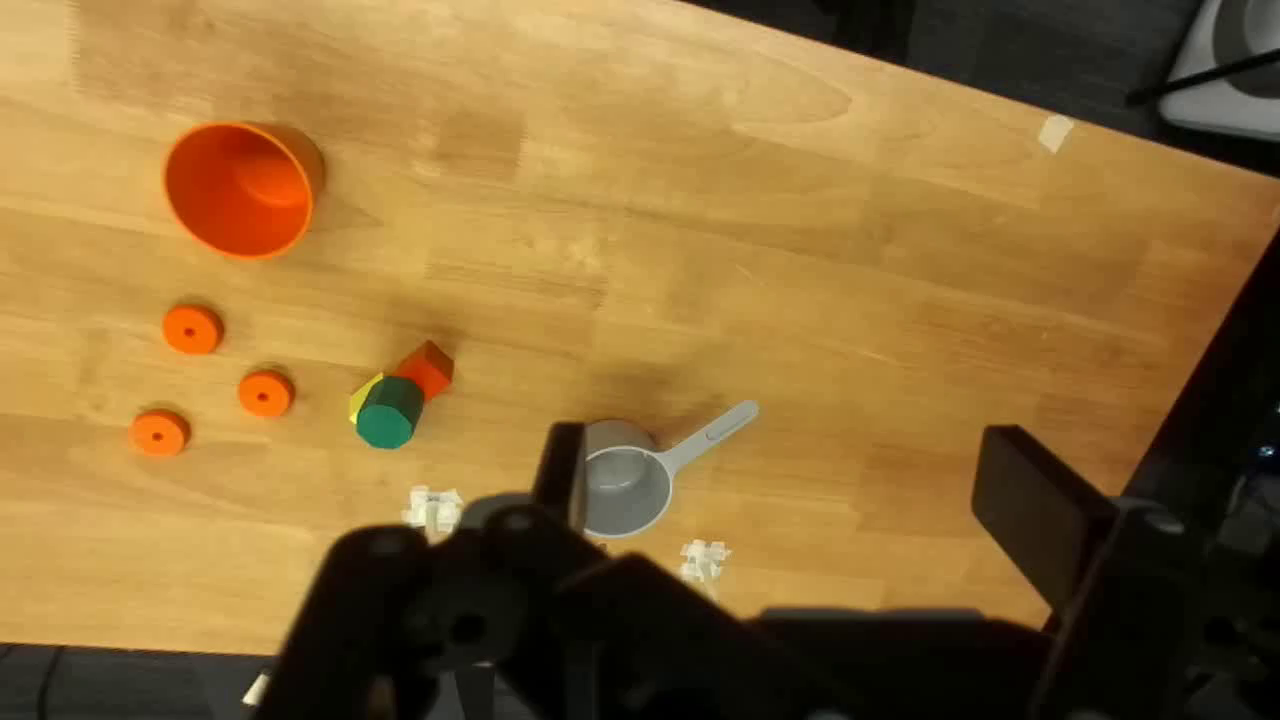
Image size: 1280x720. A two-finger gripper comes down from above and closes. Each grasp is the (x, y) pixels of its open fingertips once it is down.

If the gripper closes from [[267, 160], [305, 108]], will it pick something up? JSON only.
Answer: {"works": true}

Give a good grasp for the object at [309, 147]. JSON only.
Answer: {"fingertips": [[277, 156], [308, 122]]}

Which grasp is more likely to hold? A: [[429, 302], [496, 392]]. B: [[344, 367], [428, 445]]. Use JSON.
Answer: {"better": "B", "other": "misses"}

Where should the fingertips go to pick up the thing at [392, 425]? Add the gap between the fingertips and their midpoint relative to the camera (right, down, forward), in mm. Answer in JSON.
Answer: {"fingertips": [[368, 370], [431, 420]], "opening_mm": 58, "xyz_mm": [-174, 23, 526]}

